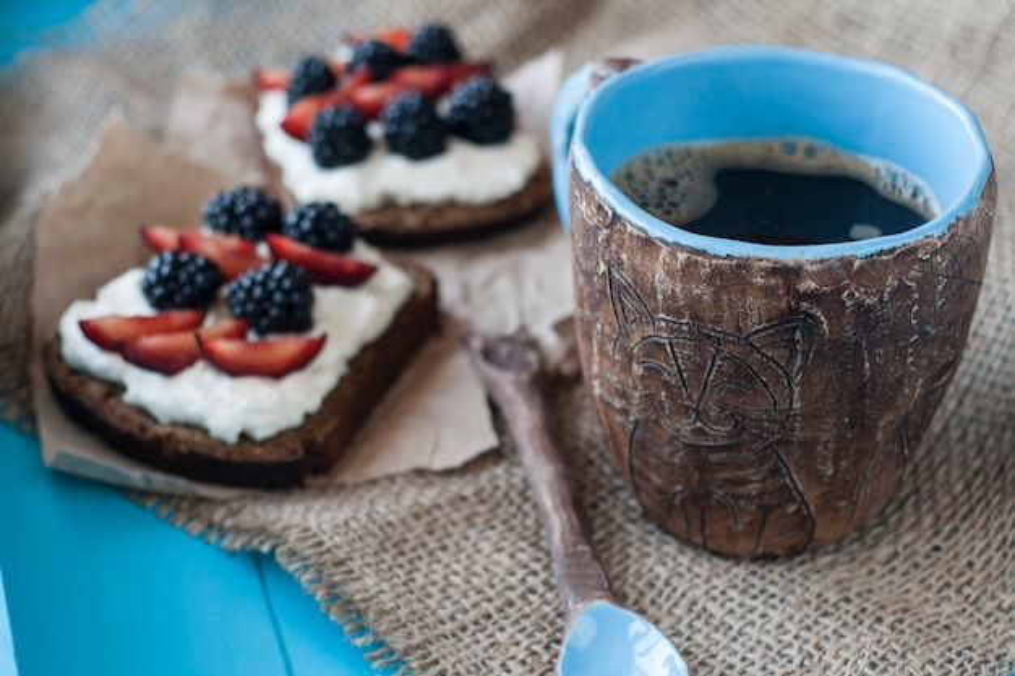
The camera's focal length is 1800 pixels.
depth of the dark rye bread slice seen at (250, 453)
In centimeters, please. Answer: 44.4 cm
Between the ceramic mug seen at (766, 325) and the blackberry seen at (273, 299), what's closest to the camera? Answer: The ceramic mug
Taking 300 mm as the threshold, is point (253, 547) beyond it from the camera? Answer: Yes
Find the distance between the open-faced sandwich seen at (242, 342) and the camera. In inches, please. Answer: 17.7 in
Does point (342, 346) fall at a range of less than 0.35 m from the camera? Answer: No
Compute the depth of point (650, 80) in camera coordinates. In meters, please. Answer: 0.408 m
